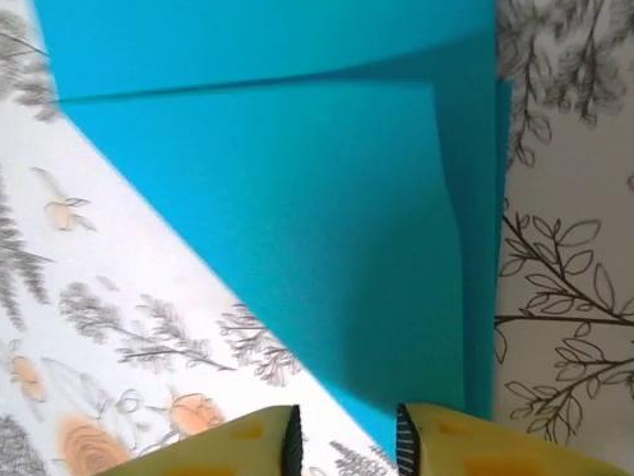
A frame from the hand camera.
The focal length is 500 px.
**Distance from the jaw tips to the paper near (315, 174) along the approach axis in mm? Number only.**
19

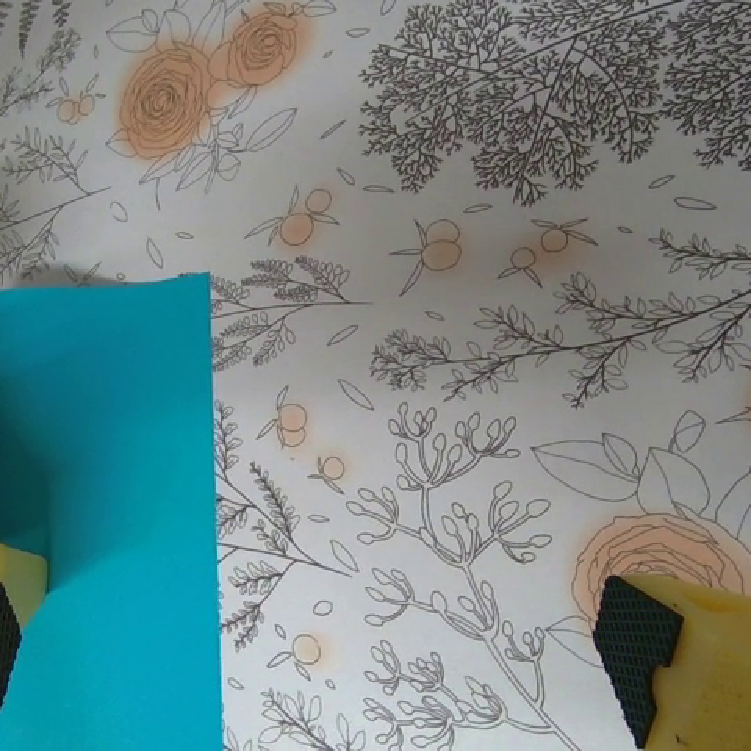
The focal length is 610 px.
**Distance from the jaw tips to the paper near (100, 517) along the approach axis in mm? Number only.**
105

